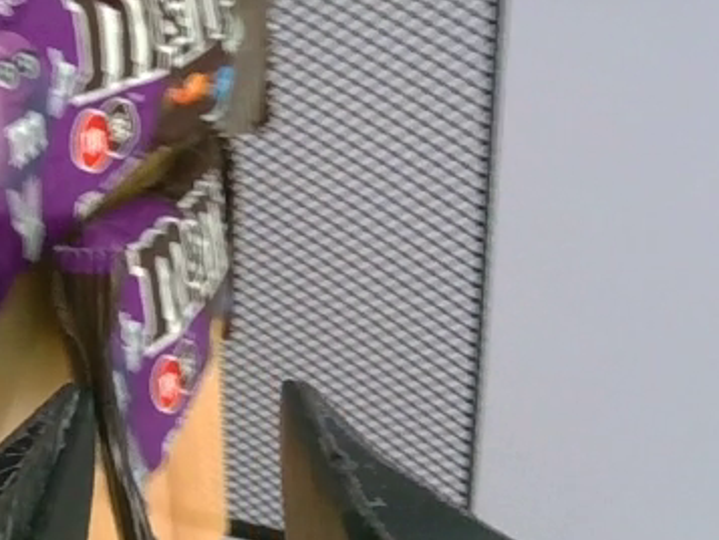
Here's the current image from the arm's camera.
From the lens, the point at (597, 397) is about 43.5 cm away.
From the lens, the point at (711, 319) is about 44.5 cm away.
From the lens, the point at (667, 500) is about 40.6 cm away.
